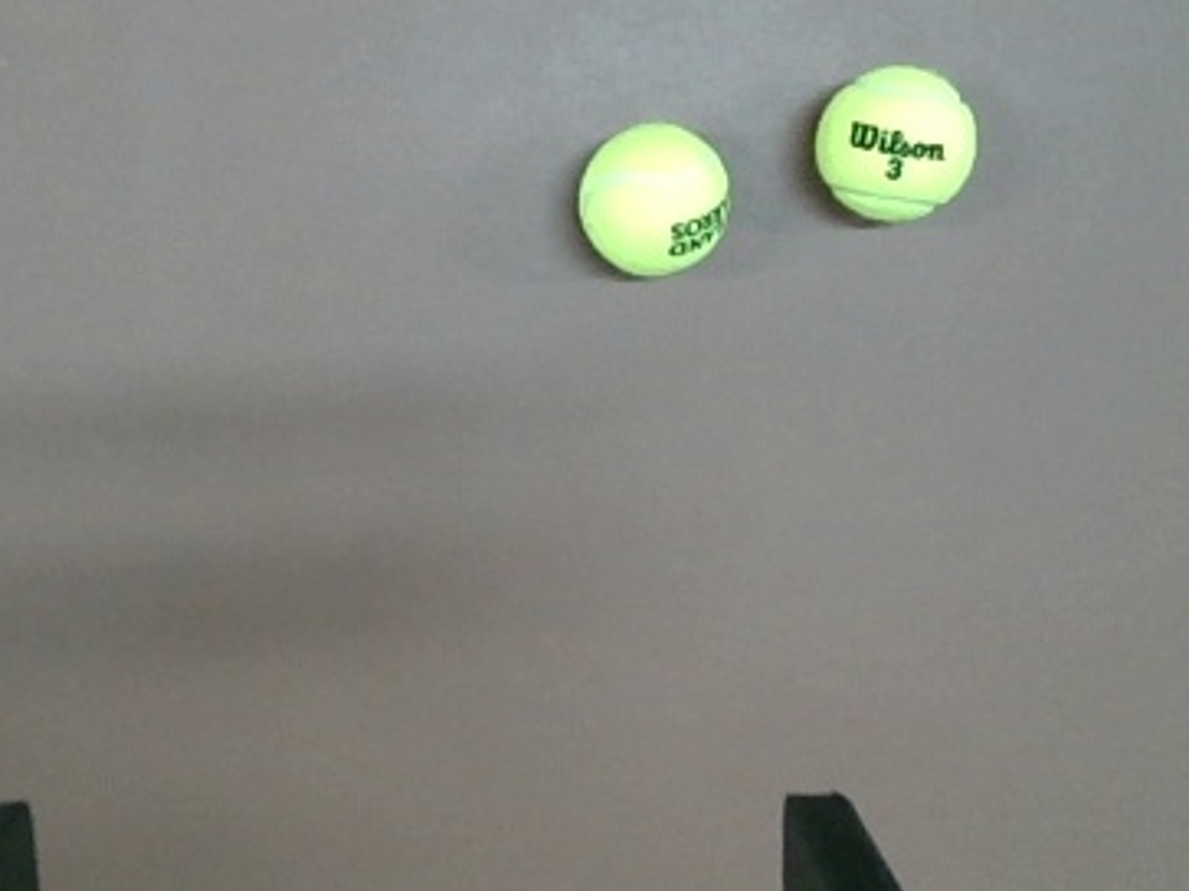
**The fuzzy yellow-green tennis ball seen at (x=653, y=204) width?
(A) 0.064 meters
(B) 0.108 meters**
A

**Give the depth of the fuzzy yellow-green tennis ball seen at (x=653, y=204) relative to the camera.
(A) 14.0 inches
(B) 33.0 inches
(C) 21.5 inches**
C

